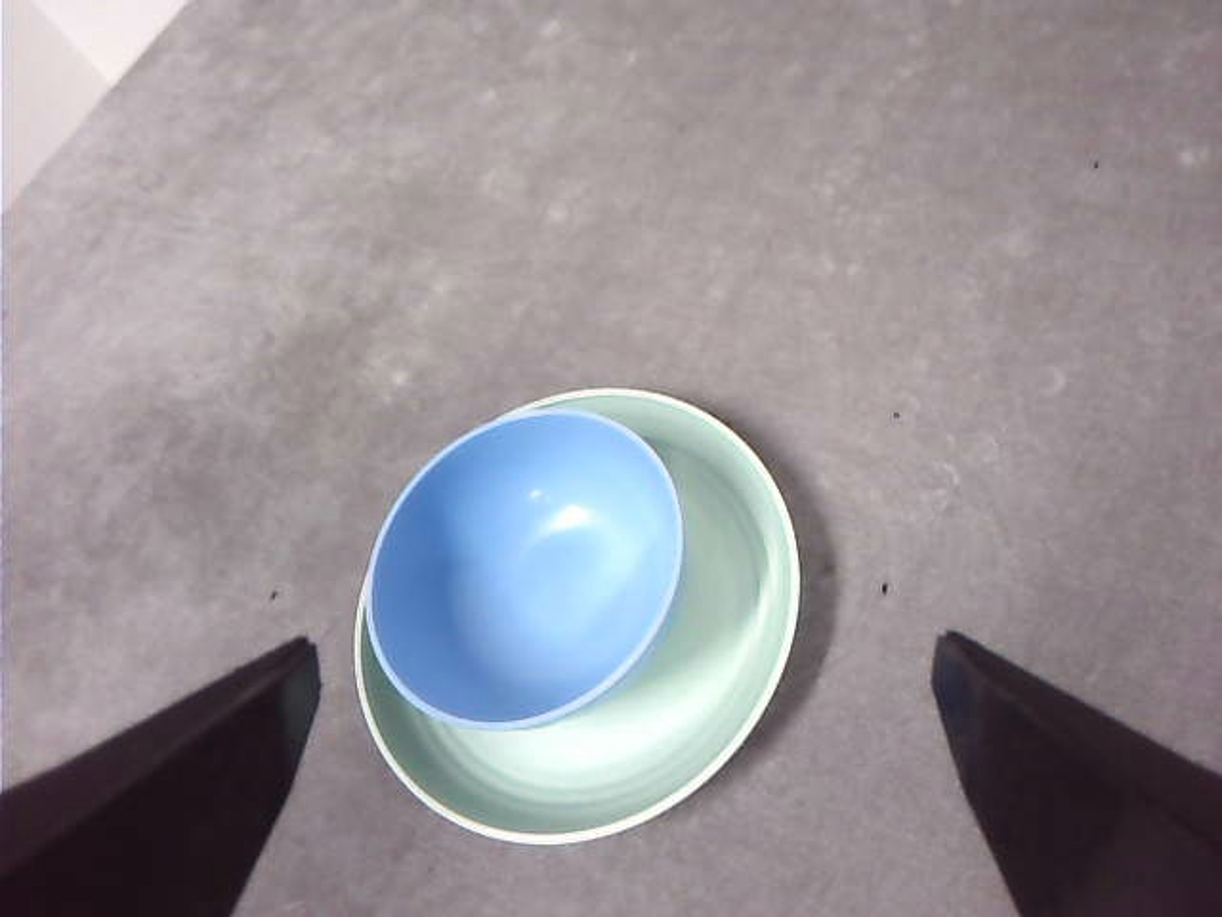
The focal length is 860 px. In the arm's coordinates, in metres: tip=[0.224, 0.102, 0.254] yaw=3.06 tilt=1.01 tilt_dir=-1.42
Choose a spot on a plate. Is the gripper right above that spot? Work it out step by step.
Plate: pixel (726, 650)
Where the gripper would land: (850, 892)
Offset right in the picture ≈ -0.036 m
Offset up in the picture ≈ 0.089 m
Picture right, in the arm's axes = (cos(yaw), sin(yaw)) = (cos(3.06), sin(3.06)) = (-0.997, 0.082)
Picture up, in the arm's axes = (-sin(yaw), cos(yaw)) = (-0.082, -0.997)
Move = offset right × picture right + offset up × picture up = -0.036 × (-0.997, 0.082) + 0.089 × (-0.082, -0.997) = (0.029, -0.092) m
New position = tip + move = (0.224, 0.102) + (0.029, -0.092) = (0.253, 0.010) m
Length of the move = √(0.029² + (-0.092)²) = 0.096 m
Lined up (within 0.02 m)? 0.096 ≥ 0.02, so no
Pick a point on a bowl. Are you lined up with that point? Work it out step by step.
Bowl: pixel (522, 566)
Where the gripper would land: (850, 892)
Offset right in the picture ≈ -0.129 m
Offset up in the picture ≈ 0.139 m
Picture right, in the arm's axes = (cos(yaw), sin(yaw)) = (cos(3.06), sin(3.06)) = (-0.997, 0.082)
Picture up, in the arm's axes = (-sin(yaw), cos(yaw)) = (-0.082, -0.997)
Move = offset right × picture right + offset up × picture up = -0.129 × (-0.997, 0.082) + 0.139 × (-0.082, -0.997) = (0.117, -0.149) m
New position = tip + move = (0.224, 0.102) + (0.117, -0.149) = (0.341, -0.047) m
Length of the move = √(0.117² + (-0.149)²) = 0.189 m
Lined up (within 0.02 m)? 0.189 ≥ 0.02, so no
